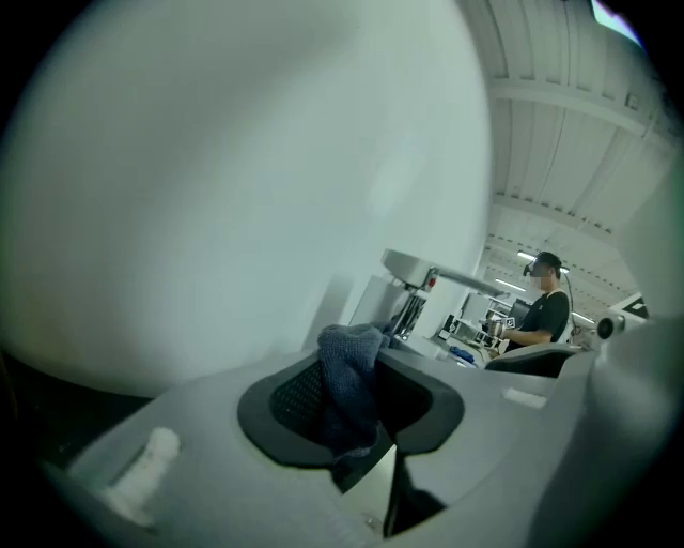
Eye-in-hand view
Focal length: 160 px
(1) Looking at this photo, what's the depth of the spot at (229,264)? Reply in plain English.
Solution: Close to 8.8 centimetres.
(2) For the log: distance between the spot at (416,253) and the spot at (366,203)? Reply in plain English.
Solution: That's roughly 18.1 centimetres.
(3) Compute the depth of the spot at (455,140) in camera coordinates. Reply in plain English.
Solution: Depth: 28.3 centimetres.
